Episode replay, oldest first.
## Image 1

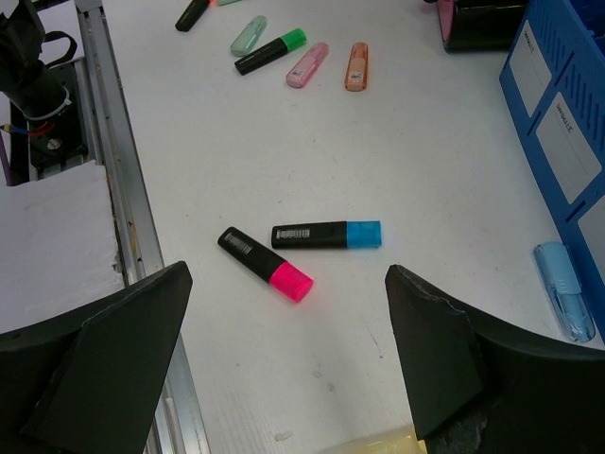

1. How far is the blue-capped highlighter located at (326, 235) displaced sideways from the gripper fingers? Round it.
Right: 3 cm.
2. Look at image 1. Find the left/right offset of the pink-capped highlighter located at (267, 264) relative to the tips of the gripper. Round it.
Left: 3 cm.
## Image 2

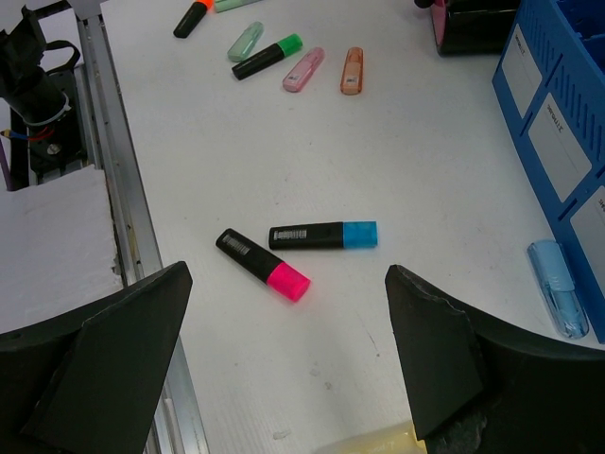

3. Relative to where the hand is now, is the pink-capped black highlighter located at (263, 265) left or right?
Left.
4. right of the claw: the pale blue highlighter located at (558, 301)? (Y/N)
Y.
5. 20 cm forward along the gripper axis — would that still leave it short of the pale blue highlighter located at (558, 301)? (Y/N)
N.
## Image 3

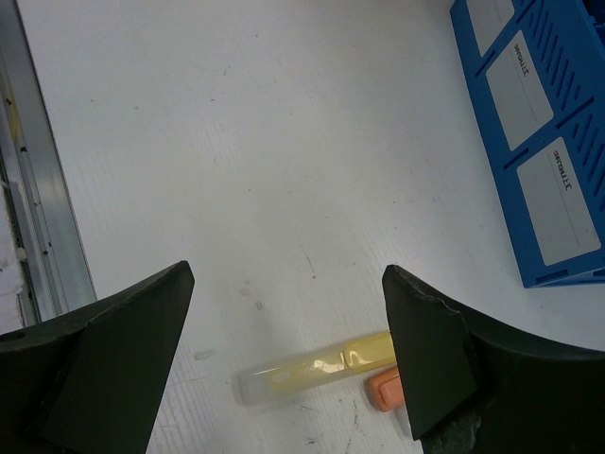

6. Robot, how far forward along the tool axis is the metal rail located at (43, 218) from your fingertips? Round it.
11 cm.
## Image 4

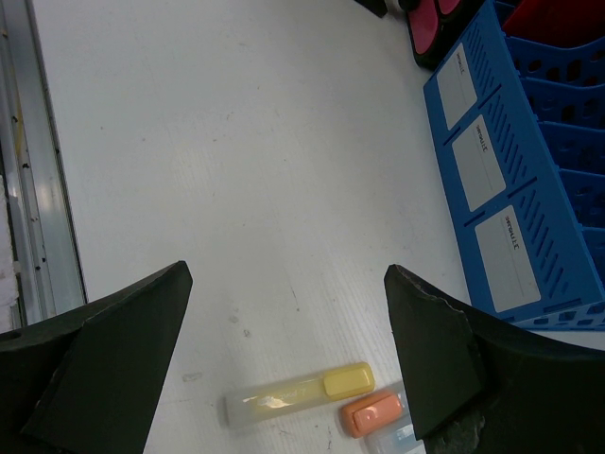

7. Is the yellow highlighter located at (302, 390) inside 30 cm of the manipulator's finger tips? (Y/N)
Y.
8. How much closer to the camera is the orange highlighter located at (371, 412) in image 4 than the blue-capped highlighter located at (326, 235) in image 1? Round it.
7 cm.
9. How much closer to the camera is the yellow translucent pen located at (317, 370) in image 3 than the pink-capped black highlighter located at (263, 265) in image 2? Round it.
9 cm.
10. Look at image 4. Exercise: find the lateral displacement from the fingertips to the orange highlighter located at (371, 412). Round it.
Right: 6 cm.
